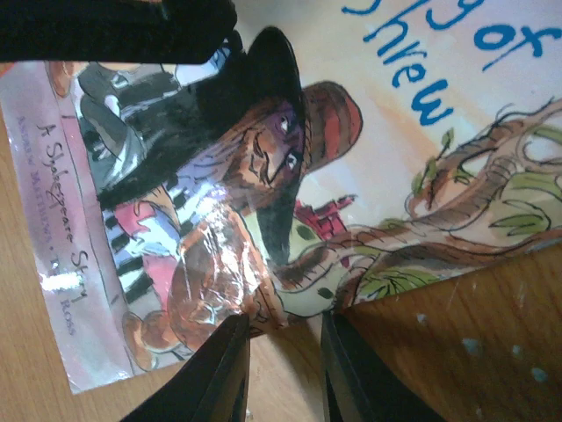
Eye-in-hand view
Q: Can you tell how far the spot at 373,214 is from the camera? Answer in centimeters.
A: approx. 8.6 cm
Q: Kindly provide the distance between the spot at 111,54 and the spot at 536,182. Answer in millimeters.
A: approx. 96 mm
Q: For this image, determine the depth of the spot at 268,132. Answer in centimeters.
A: approx. 9.8 cm
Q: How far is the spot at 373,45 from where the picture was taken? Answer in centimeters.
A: approx. 8.8 cm
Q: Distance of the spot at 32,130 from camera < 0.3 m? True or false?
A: true
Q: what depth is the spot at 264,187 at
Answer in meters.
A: approx. 0.097 m
